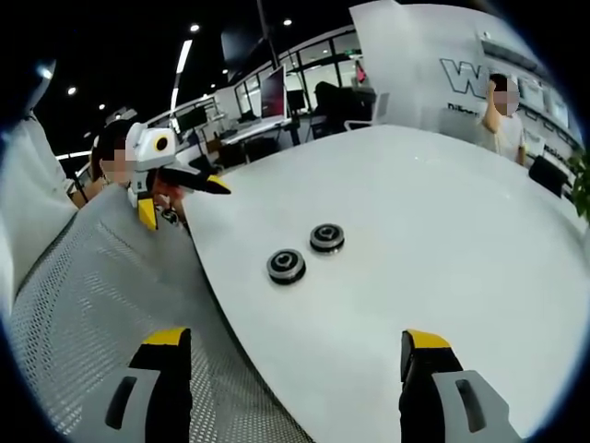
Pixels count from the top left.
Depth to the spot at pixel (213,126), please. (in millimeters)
3769 millimeters
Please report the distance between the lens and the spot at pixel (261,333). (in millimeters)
170 millimeters
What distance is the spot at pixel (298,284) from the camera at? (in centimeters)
21 centimeters
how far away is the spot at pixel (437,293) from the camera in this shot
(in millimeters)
160 millimeters
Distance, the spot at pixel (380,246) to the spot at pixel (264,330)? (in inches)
7 inches
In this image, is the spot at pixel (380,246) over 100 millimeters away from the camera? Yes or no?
yes
